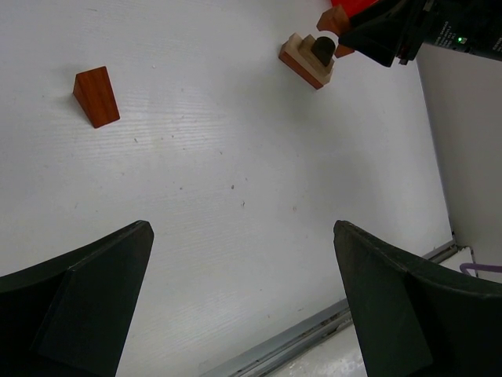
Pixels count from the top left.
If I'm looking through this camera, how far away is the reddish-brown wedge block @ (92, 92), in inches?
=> 11.5 inches
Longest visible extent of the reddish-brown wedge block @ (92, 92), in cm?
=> 5.5 centimetres
